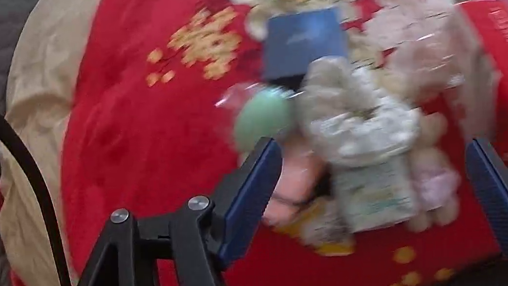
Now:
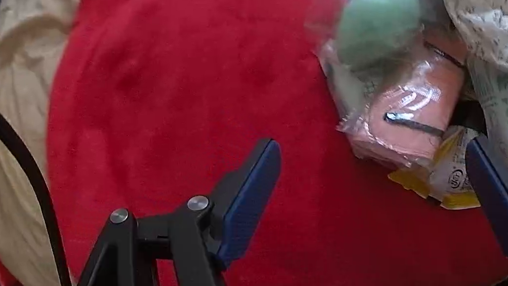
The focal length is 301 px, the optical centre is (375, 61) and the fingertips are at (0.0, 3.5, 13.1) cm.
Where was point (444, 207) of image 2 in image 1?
[318, 253]
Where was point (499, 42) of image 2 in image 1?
[332, 144]
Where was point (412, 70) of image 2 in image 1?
[288, 156]
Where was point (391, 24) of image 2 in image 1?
[270, 126]
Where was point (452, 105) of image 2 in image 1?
[311, 183]
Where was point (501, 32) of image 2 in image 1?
[332, 137]
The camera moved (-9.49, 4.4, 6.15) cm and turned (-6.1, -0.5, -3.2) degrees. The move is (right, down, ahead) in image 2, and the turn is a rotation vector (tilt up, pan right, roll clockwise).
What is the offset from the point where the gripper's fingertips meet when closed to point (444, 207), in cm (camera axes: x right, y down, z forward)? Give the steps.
Match in image 1: (318, 253)
Lens distortion: too large to triangulate
Depth ≈ 16.6 cm
Right of the camera ≈ 4.2 cm
Down from the camera ≈ 8.9 cm
Offset = (right, down, depth) - fingertips = (4.2, 8.9, 16.6) - (0.0, 3.5, 13.1) = (4.2, 5.4, 3.5) cm
Would the fingertips close on that exact spot? no
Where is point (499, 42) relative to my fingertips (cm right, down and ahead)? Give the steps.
Match in image 1: (332, 144)
Lens distortion: small
Without the rotation = (332, 144) rotated by (6.1, 0.5, 3.2) degrees = (332, 108)
Disparity in x = 332 - 499 = -167 px
Pixels from centre = 332 - 375 = -43 px
Depth = (focal length · move right - pixels from centre · move ahead) / disparity = (301 · (-9.49) - (-43) · 6.15) / (-167) = (-2856.49 - (-264.45)) / (-167) = -2592.04 / (-167) = 15.5 cm
Right of the camera ≈ 6.8 cm
Down from the camera ≈ -1.1 cm
Offset = (right, down, depth) - fingertips = (6.8, -1.1, 15.5) - (0.0, 3.5, 13.1) = (6.8, -4.6, 2.4) cm
Would the fingertips close on that exact spot? no
